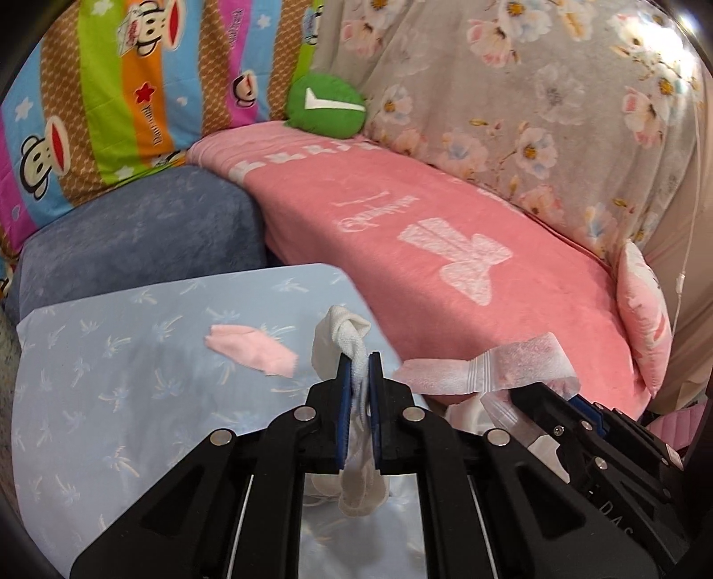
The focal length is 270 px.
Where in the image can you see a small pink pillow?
(641, 312)

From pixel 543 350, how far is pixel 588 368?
0.440 meters

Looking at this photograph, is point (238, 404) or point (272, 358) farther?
point (272, 358)

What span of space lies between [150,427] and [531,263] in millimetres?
801

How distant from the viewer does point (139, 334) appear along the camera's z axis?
0.293 m

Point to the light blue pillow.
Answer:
(111, 379)

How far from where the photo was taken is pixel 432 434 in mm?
68

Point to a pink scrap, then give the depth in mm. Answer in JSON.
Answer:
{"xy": [252, 350], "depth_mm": 324}

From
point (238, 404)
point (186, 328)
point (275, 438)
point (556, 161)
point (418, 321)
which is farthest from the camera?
point (556, 161)

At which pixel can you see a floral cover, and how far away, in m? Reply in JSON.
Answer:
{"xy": [557, 103], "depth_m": 0.548}

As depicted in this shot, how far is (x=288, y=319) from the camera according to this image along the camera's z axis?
386 millimetres

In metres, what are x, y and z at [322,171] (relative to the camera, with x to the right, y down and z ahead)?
(-0.110, -0.329, 0.696)

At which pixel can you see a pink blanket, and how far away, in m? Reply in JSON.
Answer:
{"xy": [422, 248], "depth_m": 0.507}

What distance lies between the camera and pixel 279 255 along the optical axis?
718 mm

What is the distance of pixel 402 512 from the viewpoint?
0.222m

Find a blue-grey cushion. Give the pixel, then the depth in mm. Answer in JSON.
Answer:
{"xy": [142, 239], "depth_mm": 450}

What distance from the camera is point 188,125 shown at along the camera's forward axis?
2.142 ft

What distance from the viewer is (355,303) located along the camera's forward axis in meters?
0.442

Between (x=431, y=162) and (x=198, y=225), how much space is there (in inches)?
34.63

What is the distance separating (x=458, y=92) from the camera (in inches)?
29.02

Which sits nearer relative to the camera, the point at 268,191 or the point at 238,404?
the point at 238,404

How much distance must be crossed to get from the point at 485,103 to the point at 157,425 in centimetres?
114.6

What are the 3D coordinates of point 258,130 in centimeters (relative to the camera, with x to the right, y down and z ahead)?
(-39.2, -60.7, 85.4)
